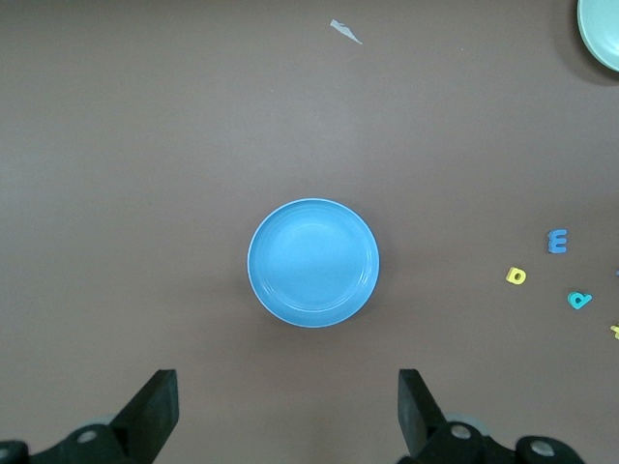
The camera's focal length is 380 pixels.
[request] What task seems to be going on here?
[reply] Possibly putting toy letters on a plate
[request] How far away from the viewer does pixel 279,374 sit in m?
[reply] 0.609
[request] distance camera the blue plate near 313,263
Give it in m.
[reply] 0.582
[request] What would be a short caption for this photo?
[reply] Robot gripper above a plate and toy letters
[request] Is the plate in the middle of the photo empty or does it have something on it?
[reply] The plate in the middle is empty.
